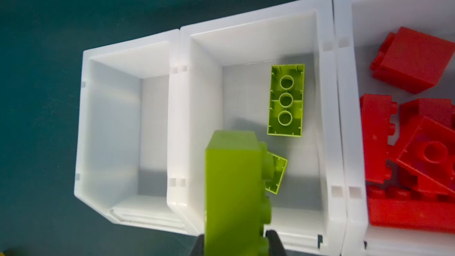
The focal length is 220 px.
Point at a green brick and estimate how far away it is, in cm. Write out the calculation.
Position in the image: (231, 196)
Edge pixels: (204, 227), (262, 229)
Apparent size = sqrt((262 - 204)^2 + (229 - 227)^2) = 58 px
True size: about 2.0 cm
Depth = focal length * true size / apparent size = 220 * 2.0 / 58 = 7.6 cm
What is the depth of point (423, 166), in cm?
13.7
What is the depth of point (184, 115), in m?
0.178
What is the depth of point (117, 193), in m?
0.247
